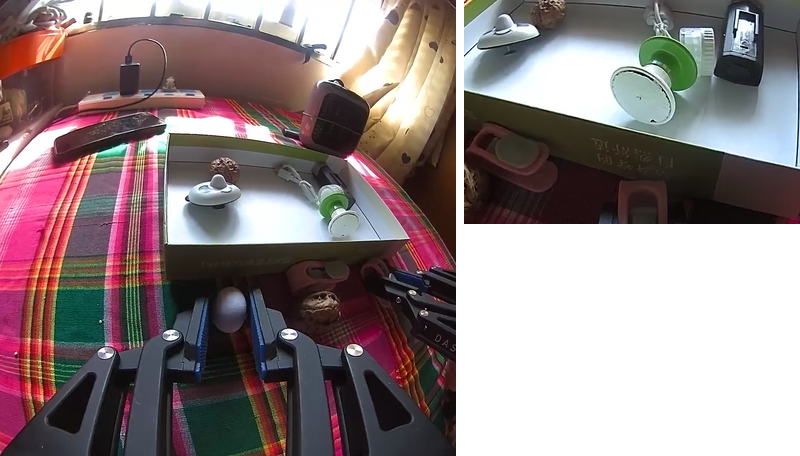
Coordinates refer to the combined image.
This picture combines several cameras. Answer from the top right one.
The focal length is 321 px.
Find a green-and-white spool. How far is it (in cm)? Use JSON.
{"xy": [657, 79], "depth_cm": 13.5}
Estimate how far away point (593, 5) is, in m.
0.244
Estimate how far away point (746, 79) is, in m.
0.168
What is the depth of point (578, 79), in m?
0.188
